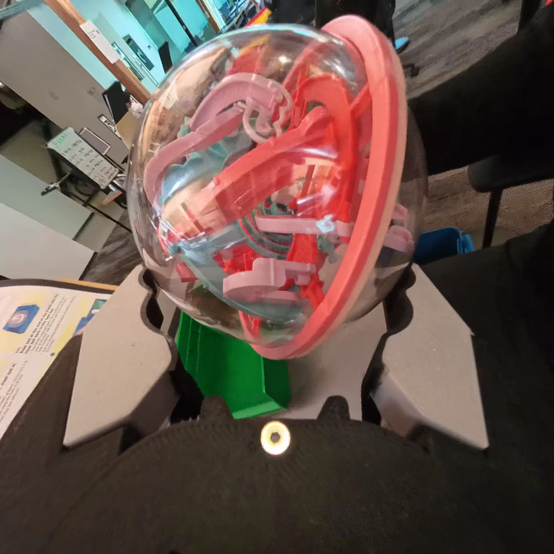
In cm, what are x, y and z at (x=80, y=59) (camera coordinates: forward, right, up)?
(493.1, -417.8, 460.6)

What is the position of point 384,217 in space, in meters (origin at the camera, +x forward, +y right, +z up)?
(0.069, 0.032, 0.017)

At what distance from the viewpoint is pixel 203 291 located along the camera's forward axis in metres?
0.10

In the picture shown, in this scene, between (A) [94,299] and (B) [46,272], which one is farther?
(B) [46,272]

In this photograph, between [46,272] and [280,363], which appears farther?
[46,272]

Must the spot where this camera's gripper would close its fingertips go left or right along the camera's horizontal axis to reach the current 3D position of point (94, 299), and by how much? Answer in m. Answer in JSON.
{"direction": "left", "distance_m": 0.396}

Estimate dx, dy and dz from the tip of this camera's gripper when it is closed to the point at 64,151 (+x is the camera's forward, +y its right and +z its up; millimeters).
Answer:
(1218, -1254, 721)

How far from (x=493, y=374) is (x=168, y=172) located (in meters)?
0.13

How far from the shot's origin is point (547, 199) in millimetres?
949

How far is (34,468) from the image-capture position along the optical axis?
0.158 feet

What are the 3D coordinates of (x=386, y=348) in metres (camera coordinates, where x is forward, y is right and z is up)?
(0.073, 0.034, -0.023)

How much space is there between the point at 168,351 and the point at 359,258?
6.6 cm

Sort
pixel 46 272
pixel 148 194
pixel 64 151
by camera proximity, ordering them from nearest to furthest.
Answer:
pixel 148 194, pixel 64 151, pixel 46 272

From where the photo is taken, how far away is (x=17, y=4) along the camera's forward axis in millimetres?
3990

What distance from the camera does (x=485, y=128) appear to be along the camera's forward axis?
30.0cm

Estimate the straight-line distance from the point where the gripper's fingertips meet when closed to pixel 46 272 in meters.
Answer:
5.10

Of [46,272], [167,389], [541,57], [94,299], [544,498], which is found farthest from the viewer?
[46,272]

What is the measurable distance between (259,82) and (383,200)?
6.6cm

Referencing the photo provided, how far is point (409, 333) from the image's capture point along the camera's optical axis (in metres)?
0.08

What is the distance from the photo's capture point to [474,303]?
0.36 m

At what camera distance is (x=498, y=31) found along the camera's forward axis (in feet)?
5.18

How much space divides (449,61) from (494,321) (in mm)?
2337

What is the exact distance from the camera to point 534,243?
349mm

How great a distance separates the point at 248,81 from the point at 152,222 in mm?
68

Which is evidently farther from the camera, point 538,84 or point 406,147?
point 538,84

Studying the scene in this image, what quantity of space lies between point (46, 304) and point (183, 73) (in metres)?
0.59

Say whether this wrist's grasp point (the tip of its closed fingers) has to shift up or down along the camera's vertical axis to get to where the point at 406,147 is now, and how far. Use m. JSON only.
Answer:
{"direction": "up", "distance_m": 0.032}
